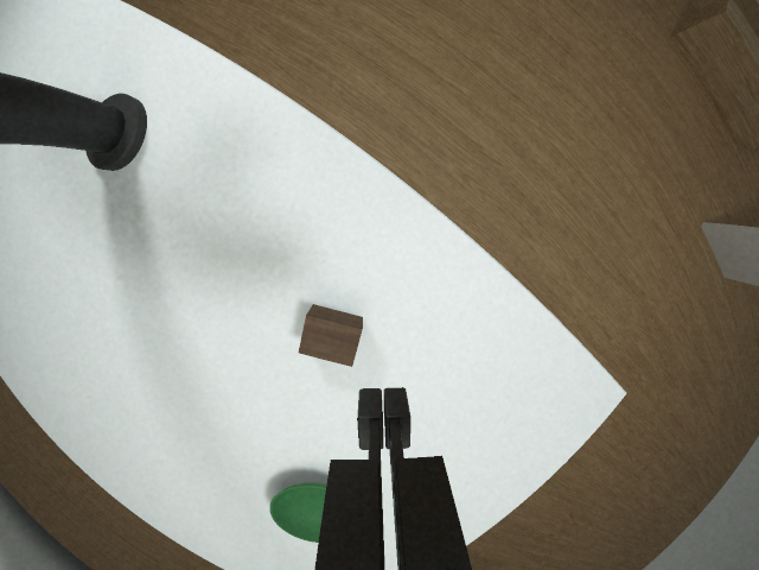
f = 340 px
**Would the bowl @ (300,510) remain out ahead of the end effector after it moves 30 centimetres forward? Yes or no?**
No

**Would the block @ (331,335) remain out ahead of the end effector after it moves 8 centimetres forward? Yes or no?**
Yes

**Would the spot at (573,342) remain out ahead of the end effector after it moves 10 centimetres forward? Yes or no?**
Yes

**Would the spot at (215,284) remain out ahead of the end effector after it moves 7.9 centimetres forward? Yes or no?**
Yes

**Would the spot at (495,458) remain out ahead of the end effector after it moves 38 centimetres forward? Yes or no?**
No

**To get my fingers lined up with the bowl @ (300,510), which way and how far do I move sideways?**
Roughly 10.4 centimetres left for the bowl @ (300,510).

